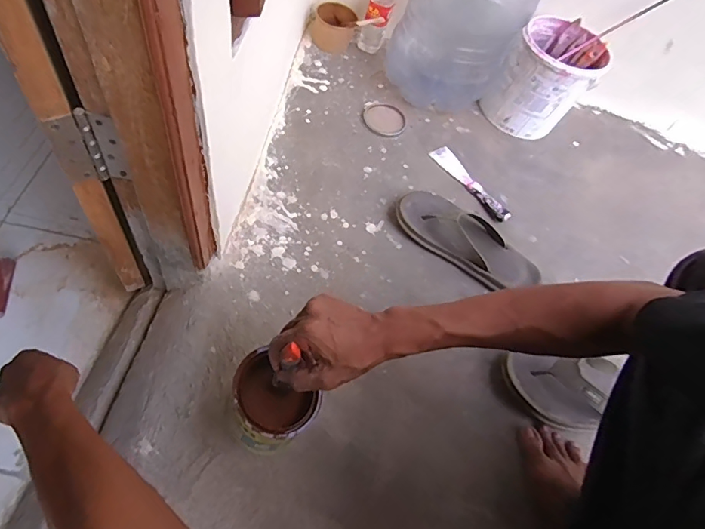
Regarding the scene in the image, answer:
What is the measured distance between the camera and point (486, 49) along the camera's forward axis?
2.863 ft

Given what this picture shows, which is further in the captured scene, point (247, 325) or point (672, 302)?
point (247, 325)

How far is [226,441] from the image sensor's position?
1.967 ft

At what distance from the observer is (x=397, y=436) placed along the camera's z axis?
669 mm

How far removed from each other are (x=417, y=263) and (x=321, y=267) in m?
0.174

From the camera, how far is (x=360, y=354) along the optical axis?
458 millimetres

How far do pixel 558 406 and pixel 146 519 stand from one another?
0.621 meters

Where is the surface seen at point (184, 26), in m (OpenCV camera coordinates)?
(-0.153, -0.218, 0.376)

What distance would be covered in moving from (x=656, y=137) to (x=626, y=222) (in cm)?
30.7

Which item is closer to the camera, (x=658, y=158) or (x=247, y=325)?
(x=247, y=325)

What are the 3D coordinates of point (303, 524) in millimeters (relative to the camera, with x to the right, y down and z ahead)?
(-66, 315, 585)

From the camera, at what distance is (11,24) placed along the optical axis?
12.97 inches

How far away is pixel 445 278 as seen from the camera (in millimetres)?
815

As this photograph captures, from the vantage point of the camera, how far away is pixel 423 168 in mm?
929

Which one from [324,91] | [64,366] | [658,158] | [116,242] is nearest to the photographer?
[64,366]

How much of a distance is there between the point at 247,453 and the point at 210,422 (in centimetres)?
6.1

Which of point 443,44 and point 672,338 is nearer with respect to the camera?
point 672,338

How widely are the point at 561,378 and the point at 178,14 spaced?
0.700m

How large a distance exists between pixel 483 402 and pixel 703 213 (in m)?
0.699

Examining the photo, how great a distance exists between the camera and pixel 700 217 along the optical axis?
1037mm

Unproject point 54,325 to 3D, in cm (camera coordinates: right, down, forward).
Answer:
(-52.5, 10.7, 74.6)

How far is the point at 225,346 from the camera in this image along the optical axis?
2.150 ft

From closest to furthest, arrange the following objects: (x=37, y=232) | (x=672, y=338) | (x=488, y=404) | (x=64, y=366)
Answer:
(x=672, y=338), (x=64, y=366), (x=488, y=404), (x=37, y=232)
